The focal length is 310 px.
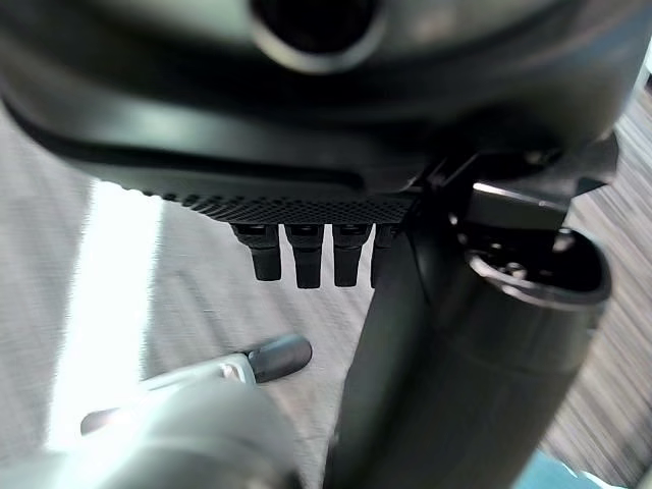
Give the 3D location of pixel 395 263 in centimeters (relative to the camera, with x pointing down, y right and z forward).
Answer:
(0.2, 1.3, 7.4)

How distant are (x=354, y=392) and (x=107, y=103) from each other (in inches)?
3.33

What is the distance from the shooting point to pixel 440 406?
0.225ft

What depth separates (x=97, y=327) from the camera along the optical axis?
1.806ft

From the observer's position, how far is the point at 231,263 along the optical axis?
612 mm

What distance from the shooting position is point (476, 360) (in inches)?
2.44

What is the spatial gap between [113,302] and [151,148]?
64.5 centimetres

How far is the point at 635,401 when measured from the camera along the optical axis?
2.123 feet

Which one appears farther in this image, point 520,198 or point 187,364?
point 187,364

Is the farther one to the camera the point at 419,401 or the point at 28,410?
the point at 28,410

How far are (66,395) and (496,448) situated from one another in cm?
69.4

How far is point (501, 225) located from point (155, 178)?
0.07 metres

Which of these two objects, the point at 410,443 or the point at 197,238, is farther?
the point at 197,238

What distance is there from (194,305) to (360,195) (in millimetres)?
591

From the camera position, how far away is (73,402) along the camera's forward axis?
1.691ft

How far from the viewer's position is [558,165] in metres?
0.06

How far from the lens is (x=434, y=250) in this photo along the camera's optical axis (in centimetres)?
6.5

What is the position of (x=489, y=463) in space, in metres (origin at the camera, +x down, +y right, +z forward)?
(0.048, 0.035, 0.072)

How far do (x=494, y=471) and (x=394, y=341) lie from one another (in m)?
0.04

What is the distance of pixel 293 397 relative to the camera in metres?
0.57

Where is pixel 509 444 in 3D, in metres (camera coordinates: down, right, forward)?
(0.042, 0.038, 0.070)
